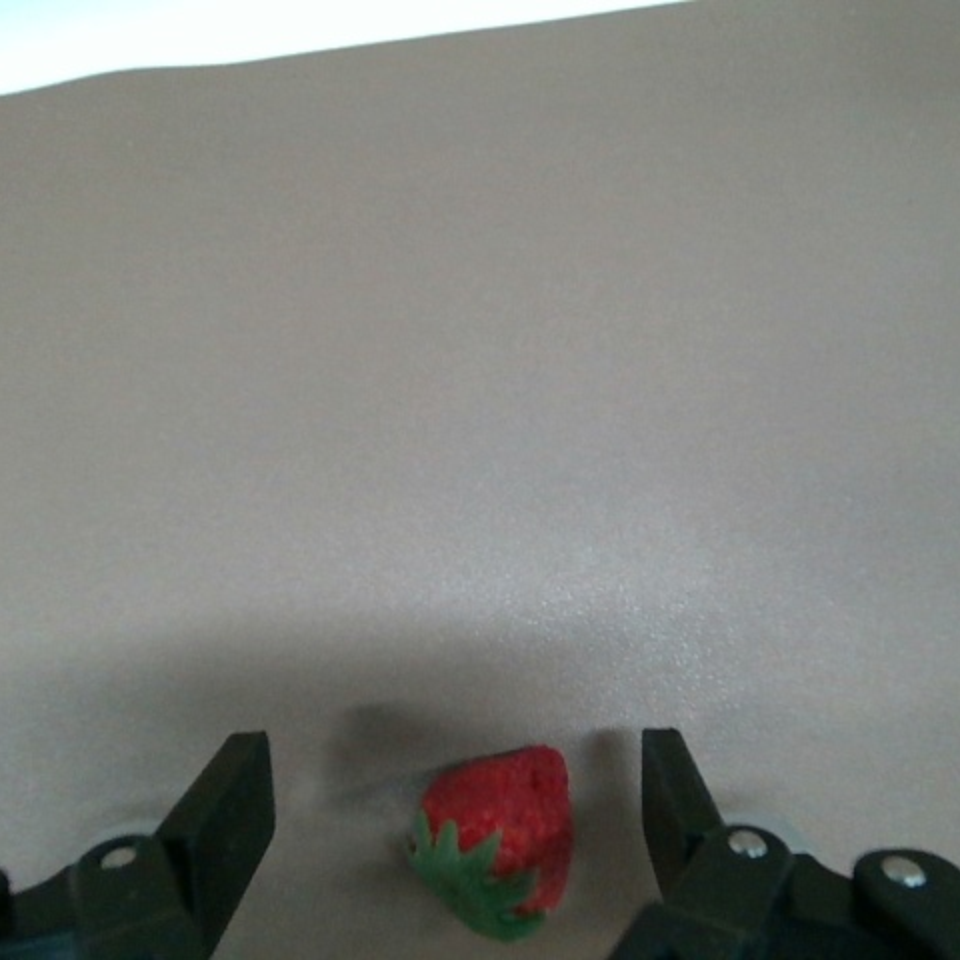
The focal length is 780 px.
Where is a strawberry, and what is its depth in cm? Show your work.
Position in the image: (493, 845)
Edge pixels: (413, 843), (573, 843)
Span in pixels = 573 - 413 = 160 px
True span ≈ 3.1 cm
Depth = focal length · true span / span in pixels = 780 · 3.1 / 160 = 15.1 cm
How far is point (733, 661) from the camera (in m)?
0.175
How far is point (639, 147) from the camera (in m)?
0.206
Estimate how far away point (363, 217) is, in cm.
19.8
